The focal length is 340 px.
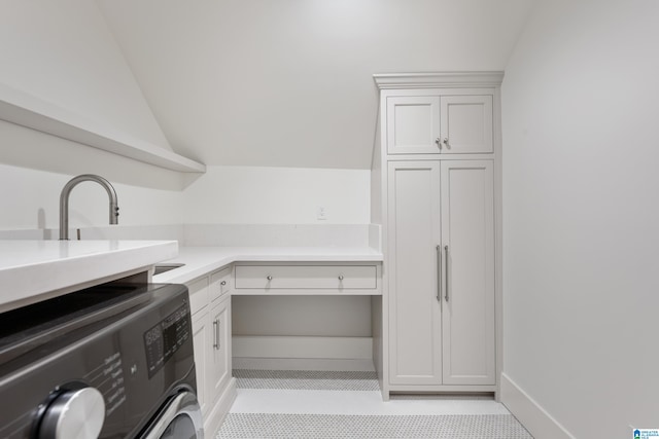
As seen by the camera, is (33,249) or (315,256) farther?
(315,256)

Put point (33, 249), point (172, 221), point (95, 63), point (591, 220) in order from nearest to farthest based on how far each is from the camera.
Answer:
point (33, 249)
point (591, 220)
point (95, 63)
point (172, 221)

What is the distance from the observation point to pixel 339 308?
2645 millimetres

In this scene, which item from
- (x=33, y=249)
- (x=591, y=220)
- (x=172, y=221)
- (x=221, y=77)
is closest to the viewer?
(x=33, y=249)

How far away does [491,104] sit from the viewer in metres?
2.06

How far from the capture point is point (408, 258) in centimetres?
207

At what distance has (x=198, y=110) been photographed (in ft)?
7.54

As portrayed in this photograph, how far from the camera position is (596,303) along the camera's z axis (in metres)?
1.35

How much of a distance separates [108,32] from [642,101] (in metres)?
2.46

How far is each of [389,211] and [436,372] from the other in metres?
1.02

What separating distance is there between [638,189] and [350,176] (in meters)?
1.74

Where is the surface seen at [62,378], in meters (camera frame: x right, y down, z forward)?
(-0.29, 0.17, 0.37)

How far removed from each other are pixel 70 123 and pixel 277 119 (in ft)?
4.17

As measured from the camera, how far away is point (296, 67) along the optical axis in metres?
2.09

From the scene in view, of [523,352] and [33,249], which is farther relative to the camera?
[523,352]

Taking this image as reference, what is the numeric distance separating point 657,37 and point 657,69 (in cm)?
10

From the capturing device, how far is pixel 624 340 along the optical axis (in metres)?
1.23

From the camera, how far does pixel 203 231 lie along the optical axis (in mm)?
2678

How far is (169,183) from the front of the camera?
2.49 metres

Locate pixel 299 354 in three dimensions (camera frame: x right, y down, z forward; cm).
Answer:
(-23, 104, 260)

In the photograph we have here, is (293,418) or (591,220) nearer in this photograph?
(591,220)

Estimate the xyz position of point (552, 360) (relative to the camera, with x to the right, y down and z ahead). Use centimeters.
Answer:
(106, 67, 161)

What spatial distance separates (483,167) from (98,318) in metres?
2.06
